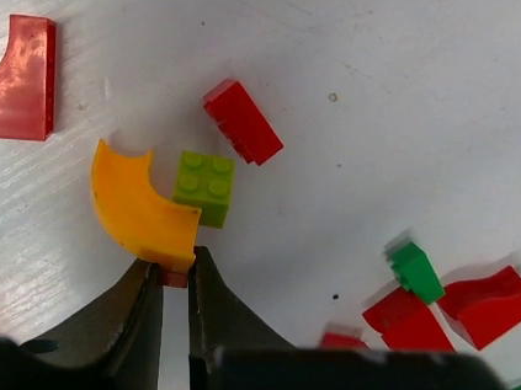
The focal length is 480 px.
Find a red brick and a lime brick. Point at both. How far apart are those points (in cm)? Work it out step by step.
Red brick: pixel (242, 122), depth ≈ 13.7 cm
Lime brick: pixel (206, 185), depth ≈ 13.4 cm
Gap in the image plane ≈ 2.1 cm
Depth gap = 13.7 − 13.4 = 0.3 cm
Total distance = √(gap in the image plane² + depth gap²) = √(2.1² + 0.3²) = 2.1 cm
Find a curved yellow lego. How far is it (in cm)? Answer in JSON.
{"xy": [133, 207], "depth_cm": 13.0}
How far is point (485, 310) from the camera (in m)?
0.168
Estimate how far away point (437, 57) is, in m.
0.155
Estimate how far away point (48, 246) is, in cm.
15.3
